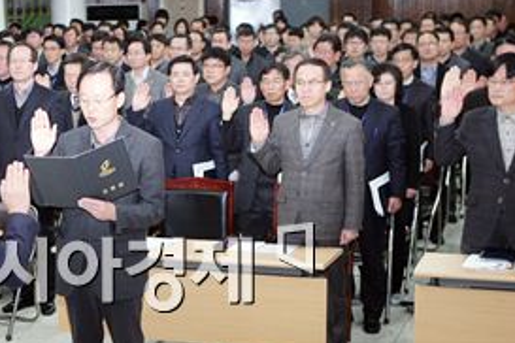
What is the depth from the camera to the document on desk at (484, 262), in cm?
414.8
